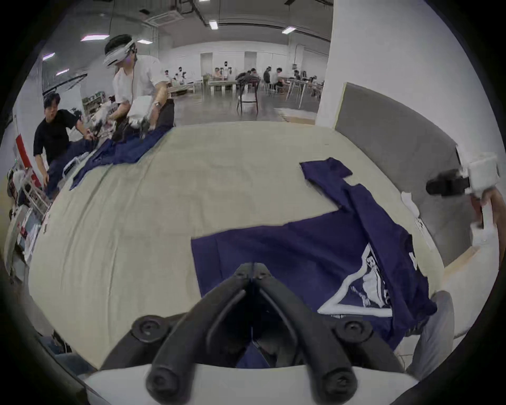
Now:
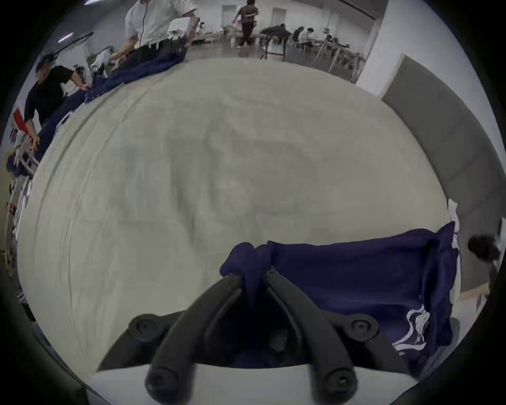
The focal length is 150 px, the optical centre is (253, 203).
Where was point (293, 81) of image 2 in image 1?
[255, 142]
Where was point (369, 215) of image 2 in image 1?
[297, 219]
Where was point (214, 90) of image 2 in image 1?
[204, 159]
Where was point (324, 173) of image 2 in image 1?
[266, 202]
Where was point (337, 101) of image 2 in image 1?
[286, 150]
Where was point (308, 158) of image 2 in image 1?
[257, 196]
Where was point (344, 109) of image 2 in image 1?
[290, 155]
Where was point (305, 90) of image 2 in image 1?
[262, 148]
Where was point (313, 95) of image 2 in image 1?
[268, 151]
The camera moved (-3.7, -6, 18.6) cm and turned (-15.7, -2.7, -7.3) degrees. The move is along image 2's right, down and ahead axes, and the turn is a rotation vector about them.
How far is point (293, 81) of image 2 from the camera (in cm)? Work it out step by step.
Match in image 1: (255, 142)
Lens distortion: too large to triangulate
Depth: about 33.9 cm
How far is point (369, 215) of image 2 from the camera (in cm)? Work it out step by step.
Match in image 1: (297, 219)
Lens distortion: too large to triangulate
Depth: about 17.1 cm
